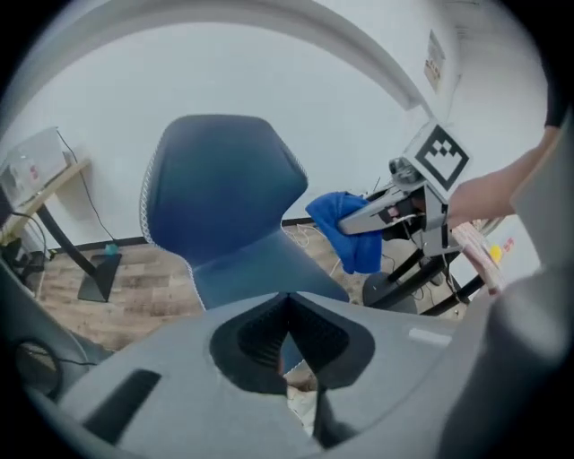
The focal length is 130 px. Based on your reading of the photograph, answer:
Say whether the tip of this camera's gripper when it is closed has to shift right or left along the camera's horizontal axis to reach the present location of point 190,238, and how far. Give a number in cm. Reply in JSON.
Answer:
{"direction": "left", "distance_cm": 23.9}

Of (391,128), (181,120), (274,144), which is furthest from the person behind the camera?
(391,128)

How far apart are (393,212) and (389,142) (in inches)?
54.51

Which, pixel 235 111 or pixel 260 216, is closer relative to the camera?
pixel 260 216

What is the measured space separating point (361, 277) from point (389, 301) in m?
0.361

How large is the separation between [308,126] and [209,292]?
930mm

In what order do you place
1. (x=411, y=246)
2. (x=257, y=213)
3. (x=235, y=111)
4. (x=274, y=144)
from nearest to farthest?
(x=274, y=144) < (x=257, y=213) < (x=235, y=111) < (x=411, y=246)

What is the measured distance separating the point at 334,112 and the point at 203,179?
876 mm

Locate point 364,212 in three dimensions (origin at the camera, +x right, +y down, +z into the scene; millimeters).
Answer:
(98, -18, 158)

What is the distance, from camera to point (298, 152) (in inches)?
31.51

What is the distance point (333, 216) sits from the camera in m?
0.194

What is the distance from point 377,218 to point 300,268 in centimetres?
34.2

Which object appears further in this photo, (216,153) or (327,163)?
(327,163)

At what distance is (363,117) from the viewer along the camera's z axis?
73.9cm

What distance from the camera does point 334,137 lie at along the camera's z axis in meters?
0.799

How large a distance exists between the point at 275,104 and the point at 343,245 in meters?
0.767

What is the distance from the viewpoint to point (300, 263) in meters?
0.461

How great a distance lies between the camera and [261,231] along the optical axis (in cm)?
47.3

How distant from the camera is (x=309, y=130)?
0.718 metres

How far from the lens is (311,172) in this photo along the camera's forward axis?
0.942 metres

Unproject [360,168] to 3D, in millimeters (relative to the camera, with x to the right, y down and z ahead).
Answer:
(658, -514, 1070)

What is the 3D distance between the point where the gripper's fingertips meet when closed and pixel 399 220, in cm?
14.5

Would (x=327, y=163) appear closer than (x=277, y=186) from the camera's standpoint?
No

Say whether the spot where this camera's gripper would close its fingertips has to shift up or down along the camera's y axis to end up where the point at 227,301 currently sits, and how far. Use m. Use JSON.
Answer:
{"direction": "down", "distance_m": 0.149}

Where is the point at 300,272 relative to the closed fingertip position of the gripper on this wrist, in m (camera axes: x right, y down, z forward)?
(0.034, 0.099, 0.325)

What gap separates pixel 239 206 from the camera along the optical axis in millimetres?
353

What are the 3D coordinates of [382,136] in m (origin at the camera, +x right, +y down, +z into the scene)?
(0.817, -0.772, 0.892)
